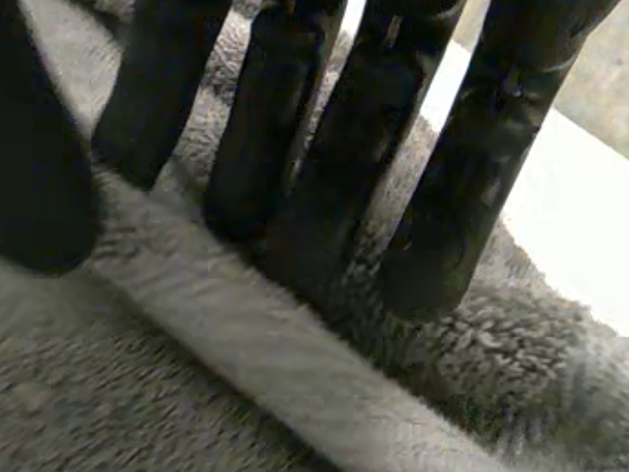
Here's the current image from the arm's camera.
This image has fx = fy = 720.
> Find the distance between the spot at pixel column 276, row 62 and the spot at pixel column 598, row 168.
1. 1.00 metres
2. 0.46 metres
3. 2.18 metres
2
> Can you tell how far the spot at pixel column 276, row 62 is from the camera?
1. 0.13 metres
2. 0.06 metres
1
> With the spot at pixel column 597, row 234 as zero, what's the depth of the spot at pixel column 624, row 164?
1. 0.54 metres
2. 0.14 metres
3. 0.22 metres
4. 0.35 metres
3
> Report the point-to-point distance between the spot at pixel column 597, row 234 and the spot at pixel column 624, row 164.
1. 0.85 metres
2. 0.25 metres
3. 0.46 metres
2
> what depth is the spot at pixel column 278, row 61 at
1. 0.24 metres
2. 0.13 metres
2
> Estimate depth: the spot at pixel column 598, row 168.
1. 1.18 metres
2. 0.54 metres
2
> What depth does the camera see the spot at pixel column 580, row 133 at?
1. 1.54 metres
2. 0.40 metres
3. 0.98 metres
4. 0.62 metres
4
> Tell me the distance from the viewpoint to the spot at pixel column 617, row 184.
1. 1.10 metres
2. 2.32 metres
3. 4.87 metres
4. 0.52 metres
4
